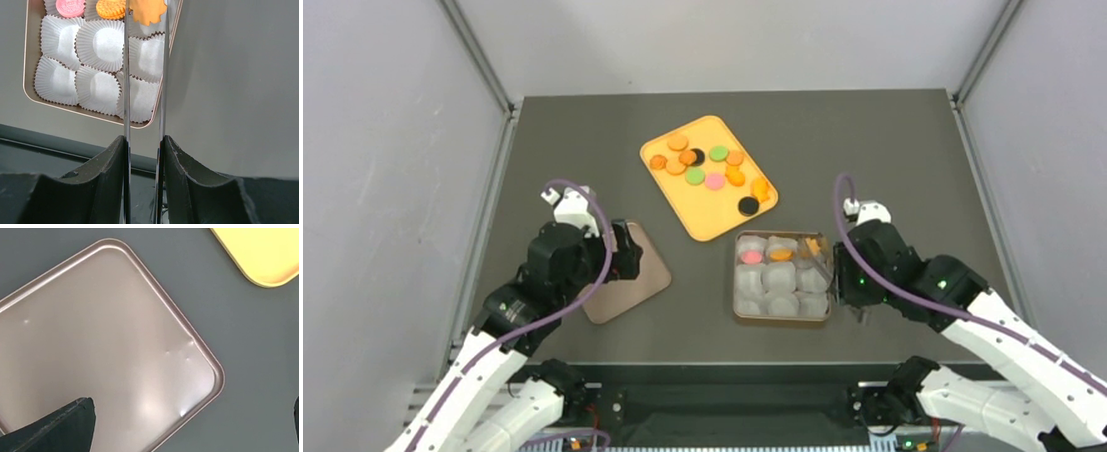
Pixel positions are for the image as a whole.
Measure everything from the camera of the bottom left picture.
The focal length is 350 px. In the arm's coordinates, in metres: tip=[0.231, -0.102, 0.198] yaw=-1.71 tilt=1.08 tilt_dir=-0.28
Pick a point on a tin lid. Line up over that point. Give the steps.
Tin lid: pixel (80, 369)
Where the gripper would land: (149, 417)
Offset right in the image ≈ -0.064 m
Offset up in the image ≈ 0.043 m
Image right, in the arm's axes = (cos(yaw), sin(yaw)) = (cos(-1.71), sin(-1.71)) = (-0.139, -0.990)
Image up, in the arm's axes = (-sin(yaw), cos(yaw)) = (0.990, -0.139)
Move = offset right × image right + offset up × image up = -0.064 × (-0.139, -0.990) + 0.043 × (0.990, -0.139) = (0.051, 0.057) m
New position = tip + move = (0.231, -0.102) + (0.051, 0.057) = (0.282, -0.045) m
Length of the move = √(0.051² + 0.057²) = 0.076 m
Lined up before the move (within 0.02 m)? 0.076 ≥ 0.02, so no
